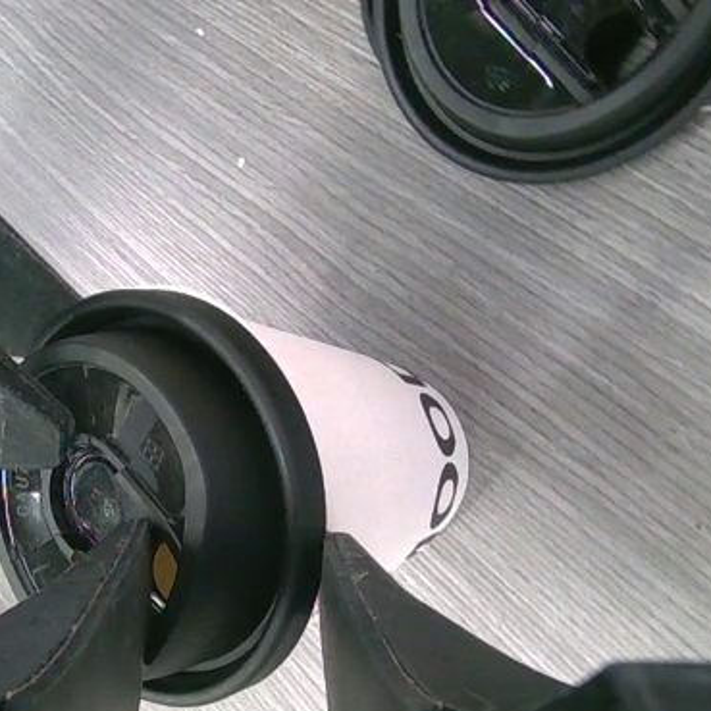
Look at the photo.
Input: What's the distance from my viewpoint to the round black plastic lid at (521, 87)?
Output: 177 millimetres
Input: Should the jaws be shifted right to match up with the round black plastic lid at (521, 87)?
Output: yes
